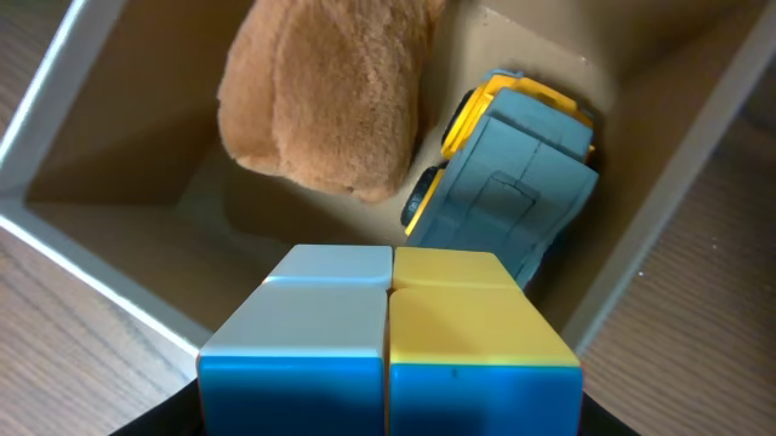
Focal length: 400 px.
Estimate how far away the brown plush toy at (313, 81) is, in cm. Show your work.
Physical size ≈ 7.0 cm
Opposite edges: (227, 63), (418, 103)
Size in pixels = √((418 − 227)² + (103 − 63)²) = 195 px
Distance from the camera = focal length × physical size ÷ size in pixels = 400 × 7.0 ÷ 195 = 14.4 cm
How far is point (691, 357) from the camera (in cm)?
20.0
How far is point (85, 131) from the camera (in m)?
0.141
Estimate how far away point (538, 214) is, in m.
0.138
